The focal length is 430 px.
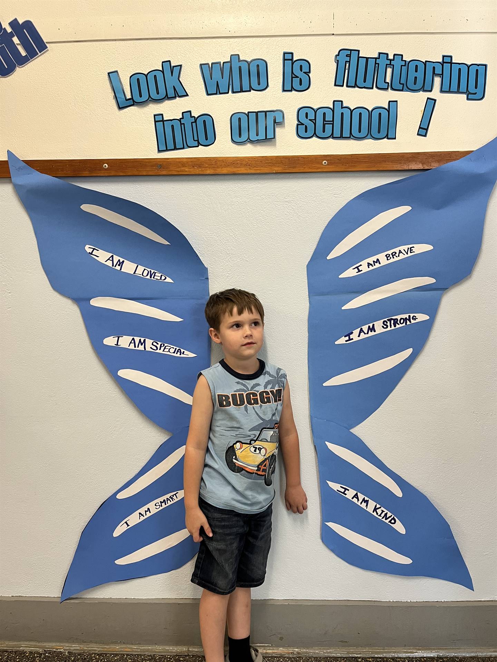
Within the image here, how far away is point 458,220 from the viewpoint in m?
1.19

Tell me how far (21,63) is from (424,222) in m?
1.18

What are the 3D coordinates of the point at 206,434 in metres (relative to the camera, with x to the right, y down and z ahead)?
(-0.10, 0.26, 1.09)

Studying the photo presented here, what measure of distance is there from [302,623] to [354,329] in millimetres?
849

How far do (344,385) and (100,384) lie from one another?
0.69m

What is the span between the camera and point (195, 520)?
3.47 ft

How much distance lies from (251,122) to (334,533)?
3.78 feet

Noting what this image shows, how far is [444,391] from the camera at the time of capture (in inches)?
48.2

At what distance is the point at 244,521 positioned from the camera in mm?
1093

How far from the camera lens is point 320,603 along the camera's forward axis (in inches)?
48.5

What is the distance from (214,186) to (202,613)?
112 centimetres

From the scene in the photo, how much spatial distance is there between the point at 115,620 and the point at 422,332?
1.19m

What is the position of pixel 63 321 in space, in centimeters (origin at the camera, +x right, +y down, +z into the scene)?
(-52, -3, 123)

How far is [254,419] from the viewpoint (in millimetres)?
1081

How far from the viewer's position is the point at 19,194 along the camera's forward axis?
120cm

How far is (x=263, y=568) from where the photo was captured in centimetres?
114

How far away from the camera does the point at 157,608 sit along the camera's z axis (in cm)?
124

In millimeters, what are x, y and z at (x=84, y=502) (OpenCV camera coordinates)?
(-471, 491, 1244)
